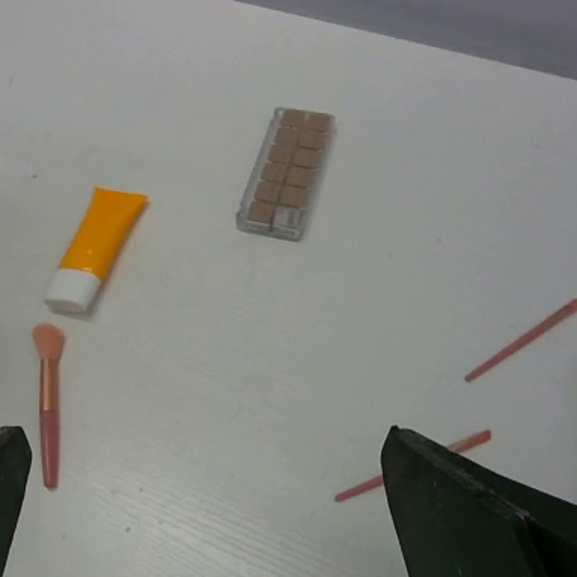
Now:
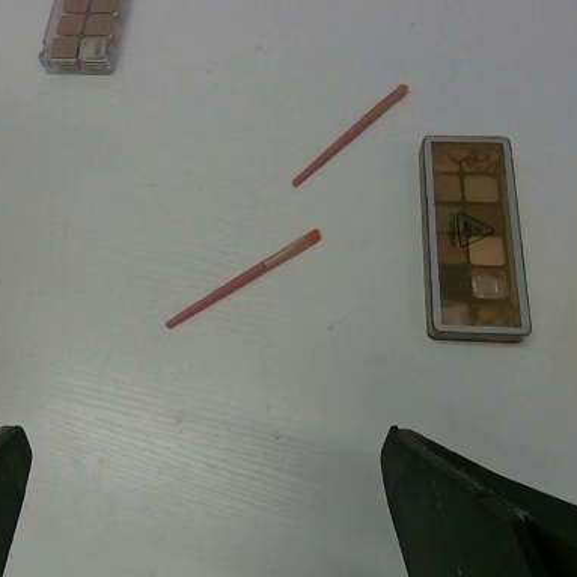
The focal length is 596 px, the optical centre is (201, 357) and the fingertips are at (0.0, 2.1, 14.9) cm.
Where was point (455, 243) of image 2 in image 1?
out of view
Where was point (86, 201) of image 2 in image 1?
[265, 359]
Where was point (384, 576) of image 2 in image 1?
out of view
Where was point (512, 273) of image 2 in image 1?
out of view
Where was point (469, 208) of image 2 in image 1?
out of view
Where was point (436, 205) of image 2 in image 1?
out of view
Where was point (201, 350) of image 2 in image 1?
[366, 529]
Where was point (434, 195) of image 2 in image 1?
out of view
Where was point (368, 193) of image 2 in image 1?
[539, 401]
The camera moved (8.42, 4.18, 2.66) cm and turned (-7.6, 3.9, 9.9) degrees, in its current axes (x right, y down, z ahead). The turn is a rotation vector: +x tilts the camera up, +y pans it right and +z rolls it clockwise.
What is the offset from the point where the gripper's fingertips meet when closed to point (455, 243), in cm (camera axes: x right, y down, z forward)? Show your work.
Same point in image 1: out of view, so can't triangulate
Estimated depth ≈ 33.4 cm
Right of the camera ≈ 14.4 cm
Down from the camera ≈ -6.5 cm
From the fingertips = (right, down, depth) − fingertips = (14.4, -6.5, 33.4) − (0.0, 2.1, 14.9) = (14.4, -8.6, 18.5) cm
Between the fingers? no
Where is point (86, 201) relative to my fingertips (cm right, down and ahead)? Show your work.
Same point in image 1: (265, 359)
Lens distortion: small
Without the rotation = (265, 359) rotated by (7.6, -3.9, -9.9) degrees = (217, 272)
Parallax in x = 217 − 86 = 131 px
Pixels from centre = 217 − 201 = 16 px
Depth = (focal length × move right − pixels from centre × move ahead) / parallax = (596 × 8.42 − 16 × 2.66) / 131 = (5018.32 − 42.56) / 131 = 4975.76 / 131 = 38.0 cm
Right of the camera = (x − centre x) × depth / focal length = (86 − 201) × 38.0 / 596 = -7.3 cm
Down from the camera = (y − centre y) × depth / focal length = (201 − 357) × 38.0 / 596 = -9.9 cm
From the fingertips = (right, down, depth) − fingertips = (-7.3, -9.9, 38.0) − (0.0, 2.1, 14.9) = (-7.3, -12.0, 23.1) cm
Between the fingers? no
